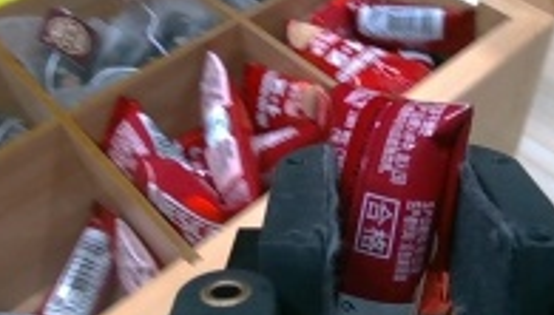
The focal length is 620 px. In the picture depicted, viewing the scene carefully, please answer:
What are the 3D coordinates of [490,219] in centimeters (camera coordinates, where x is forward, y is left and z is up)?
(7.5, -2.7, -0.8)

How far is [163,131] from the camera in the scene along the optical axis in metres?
0.222

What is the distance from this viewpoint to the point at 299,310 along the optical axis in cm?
7.3

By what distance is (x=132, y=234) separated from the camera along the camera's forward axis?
197 mm

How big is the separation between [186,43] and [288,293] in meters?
0.169

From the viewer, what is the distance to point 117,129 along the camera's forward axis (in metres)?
0.203

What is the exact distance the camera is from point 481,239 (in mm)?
79

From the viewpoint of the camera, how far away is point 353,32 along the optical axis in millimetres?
239

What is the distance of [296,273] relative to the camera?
0.234 ft

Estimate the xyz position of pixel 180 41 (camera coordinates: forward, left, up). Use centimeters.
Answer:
(22.8, 3.4, 4.2)

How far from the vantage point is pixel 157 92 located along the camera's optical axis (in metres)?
0.214

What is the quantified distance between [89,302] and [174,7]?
0.357 feet

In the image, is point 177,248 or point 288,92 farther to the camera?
point 288,92

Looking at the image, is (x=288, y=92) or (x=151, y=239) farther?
(x=288, y=92)

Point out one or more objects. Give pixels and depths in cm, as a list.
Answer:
- red sachet (390,185): 8.4 cm

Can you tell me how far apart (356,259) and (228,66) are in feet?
0.484

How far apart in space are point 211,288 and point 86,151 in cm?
12.8

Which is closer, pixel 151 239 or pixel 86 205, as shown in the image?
pixel 151 239
